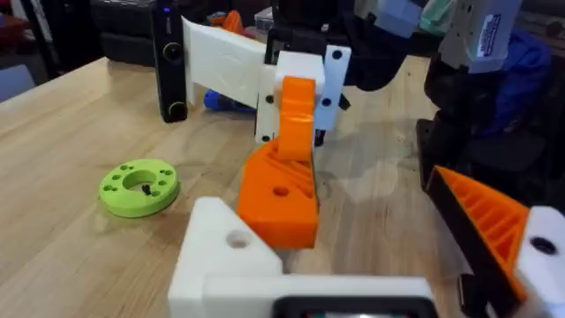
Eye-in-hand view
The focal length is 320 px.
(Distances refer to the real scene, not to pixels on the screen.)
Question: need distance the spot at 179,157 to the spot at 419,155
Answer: 14.1 in

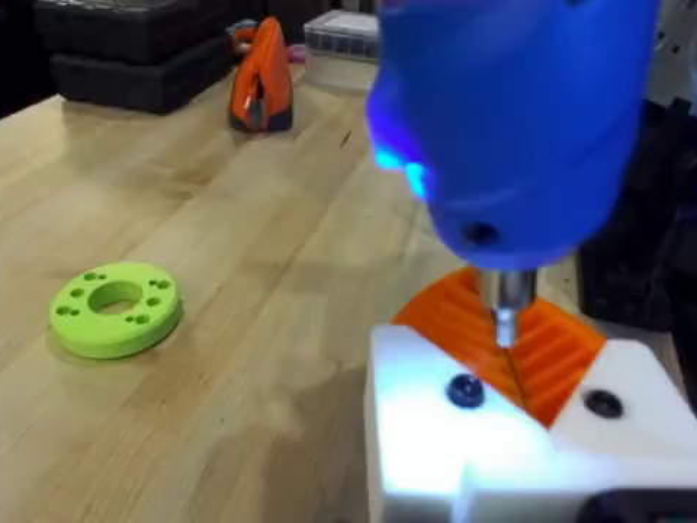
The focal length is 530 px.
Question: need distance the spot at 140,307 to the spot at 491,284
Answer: 12.7 in

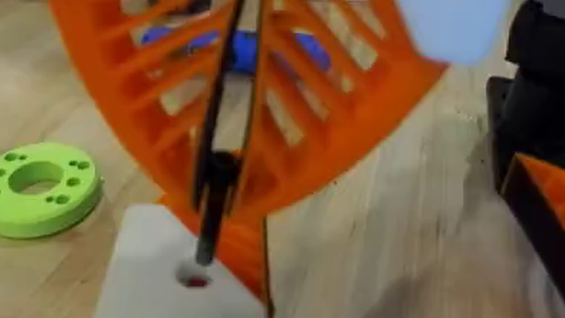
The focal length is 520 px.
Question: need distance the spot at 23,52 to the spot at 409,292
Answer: 18.6 in

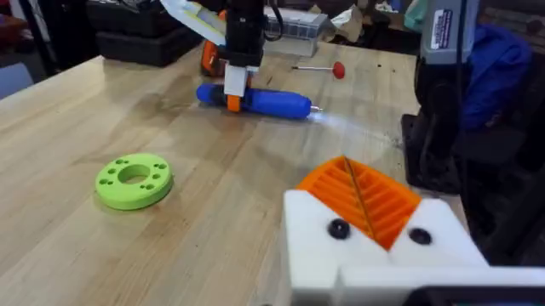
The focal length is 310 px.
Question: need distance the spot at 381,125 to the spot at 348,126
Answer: 2.5 in

